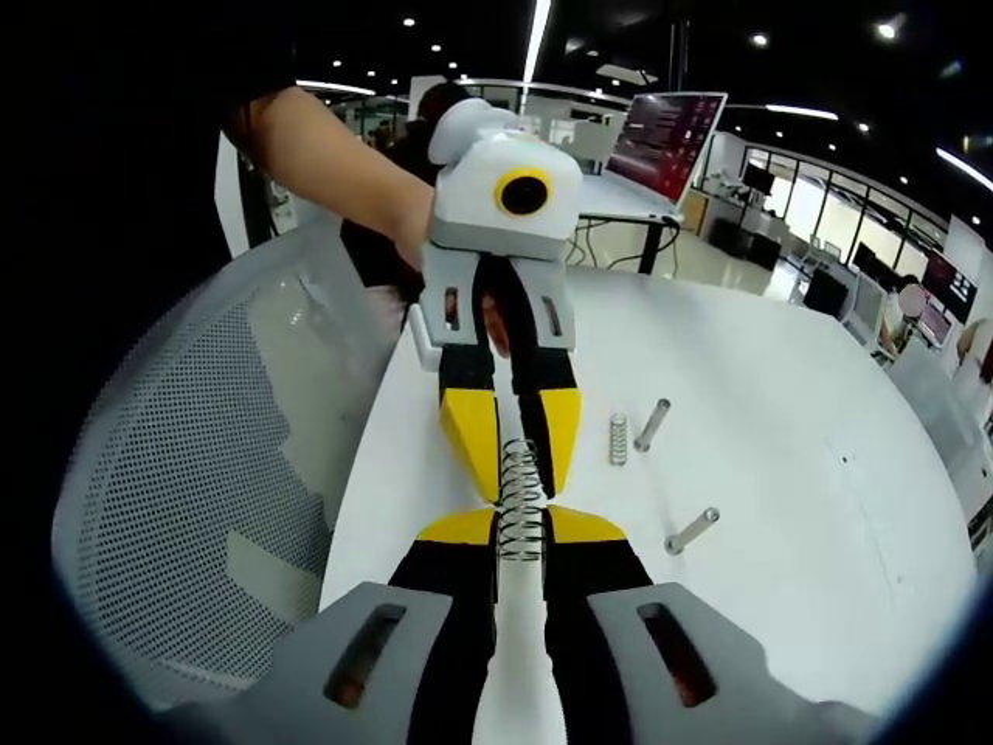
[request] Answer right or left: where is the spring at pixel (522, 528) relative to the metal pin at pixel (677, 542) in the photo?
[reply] left
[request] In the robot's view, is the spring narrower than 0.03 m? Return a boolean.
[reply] True
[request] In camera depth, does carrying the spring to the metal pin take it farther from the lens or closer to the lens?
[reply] farther
